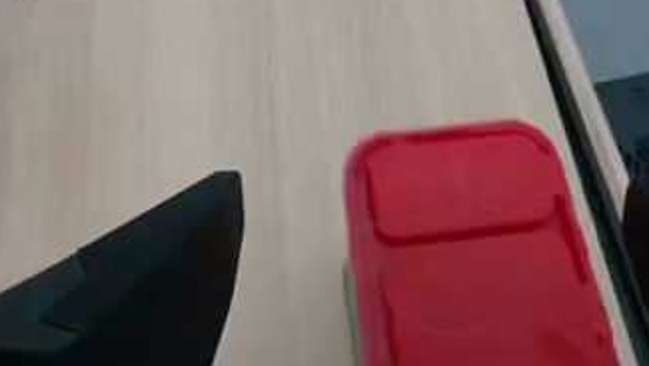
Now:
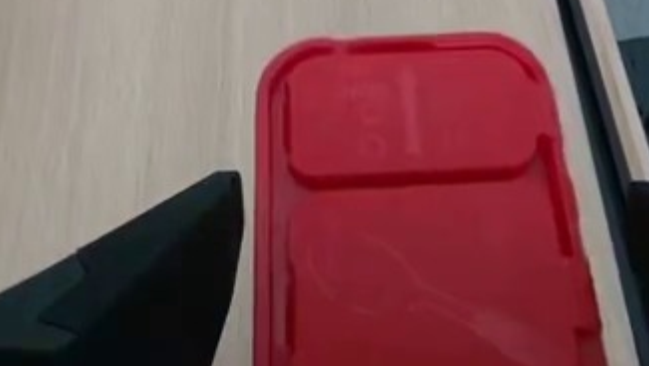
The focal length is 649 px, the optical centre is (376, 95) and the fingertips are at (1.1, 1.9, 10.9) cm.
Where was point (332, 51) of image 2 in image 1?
[396, 141]
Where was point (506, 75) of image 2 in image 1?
[525, 151]
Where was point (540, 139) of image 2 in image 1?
[556, 198]
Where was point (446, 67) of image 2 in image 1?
[481, 149]
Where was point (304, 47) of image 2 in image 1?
[376, 139]
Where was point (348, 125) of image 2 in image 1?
[415, 197]
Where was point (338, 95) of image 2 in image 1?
[406, 175]
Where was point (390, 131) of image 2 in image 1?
[445, 200]
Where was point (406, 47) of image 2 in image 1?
[450, 135]
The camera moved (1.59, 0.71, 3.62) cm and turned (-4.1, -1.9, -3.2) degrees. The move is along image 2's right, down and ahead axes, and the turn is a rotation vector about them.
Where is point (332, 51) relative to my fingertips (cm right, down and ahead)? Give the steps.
Same point in image 1: (396, 141)
Lens distortion: small
Without the rotation = (396, 141) rotated by (4.1, 1.9, 3.2) degrees = (416, 96)
Disparity in x = 416 - 332 = 84 px
Pixels from centre = 416 - 376 = 40 px
Depth = (focal length · move right - pixels from centre · move ahead) / disparity = (649 · 1.59 - 40 · 3.62) / 84 = (1031.91 - 144.8) / 84 = 887.11 / 84 = 10.6 cm
Right of the camera = (x - centre x) · depth / focal length = (332 - 376) · 10.6 / 649 = -0.7 cm
Down from the camera = (y - centre y) · depth / focal length = (51 - 95) · 10.6 / 649 = -0.7 cm
From the fingertips = (right, down, depth) - fingertips = (-0.7, -0.7, 10.6) - (1.1, 1.9, 10.9) = (-1.8, -2.6, -0.3) cm
Is that point where the fingertips would close? no
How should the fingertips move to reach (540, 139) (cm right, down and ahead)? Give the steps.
Same point in image 1: (556, 198)
Lens distortion: small
Without the rotation = (556, 198) rotated by (4.1, 1.9, 3.2) degrees = (573, 162)
Disparity in x = 573 - 540 = 33 px
Pixels from centre = 573 - 376 = 197 px
Depth = (focal length · move right - pixels from centre · move ahead) / disparity = (649 · 1.59 - 197 · 3.62) / 33 = (1031.91 - 713.14) / 33 = 318.77 / 33 = 9.7 cm
Right of the camera = (x - centre x) · depth / focal length = (540 - 376) · 9.7 / 649 = 2.5 cm
Down from the camera = (y - centre y) · depth / focal length = (139 - 95) · 9.7 / 649 = 0.7 cm
From the fingertips = (right, down, depth) - fingertips = (2.5, 0.7, 9.7) - (1.1, 1.9, 10.9) = (1.4, -1.2, -1.2) cm
Is that point where the fingertips would close? maybe
